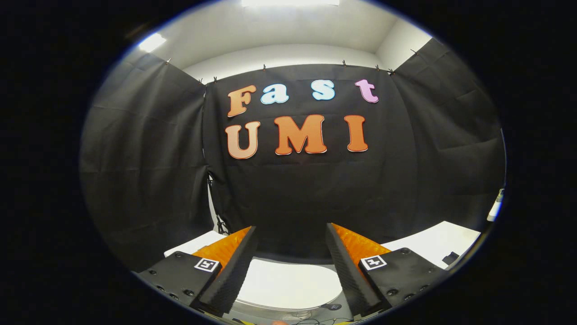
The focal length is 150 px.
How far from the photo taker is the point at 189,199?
3.190 feet

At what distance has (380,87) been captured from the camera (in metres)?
0.975

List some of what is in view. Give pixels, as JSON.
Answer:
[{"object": "white toilet lid", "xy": [288, 284]}]

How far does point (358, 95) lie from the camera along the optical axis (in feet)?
3.293

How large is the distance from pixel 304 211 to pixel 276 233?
35.0 cm

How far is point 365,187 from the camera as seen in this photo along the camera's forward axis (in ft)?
3.311

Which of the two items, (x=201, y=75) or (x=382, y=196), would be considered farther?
(x=201, y=75)

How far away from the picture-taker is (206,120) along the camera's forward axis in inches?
46.95

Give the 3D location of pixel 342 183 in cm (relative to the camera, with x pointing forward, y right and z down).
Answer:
(103.3, 36.4, 12.9)

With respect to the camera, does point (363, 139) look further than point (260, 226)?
No

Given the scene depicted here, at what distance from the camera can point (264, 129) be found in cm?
110.3

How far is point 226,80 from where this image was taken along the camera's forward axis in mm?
1182

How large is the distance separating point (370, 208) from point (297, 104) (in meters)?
1.102

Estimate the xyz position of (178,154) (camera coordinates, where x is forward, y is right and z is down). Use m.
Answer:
(0.916, -0.917, -0.132)

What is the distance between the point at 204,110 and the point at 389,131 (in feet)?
5.636

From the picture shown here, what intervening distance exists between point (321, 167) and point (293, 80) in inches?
35.57

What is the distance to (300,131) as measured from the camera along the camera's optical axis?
106.0 cm
